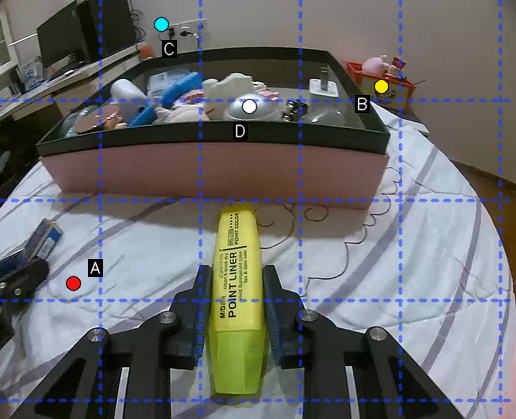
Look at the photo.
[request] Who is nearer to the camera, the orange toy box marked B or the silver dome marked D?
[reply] the silver dome
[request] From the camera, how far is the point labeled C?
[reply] 36.1 inches
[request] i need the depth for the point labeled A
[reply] 4.4 inches
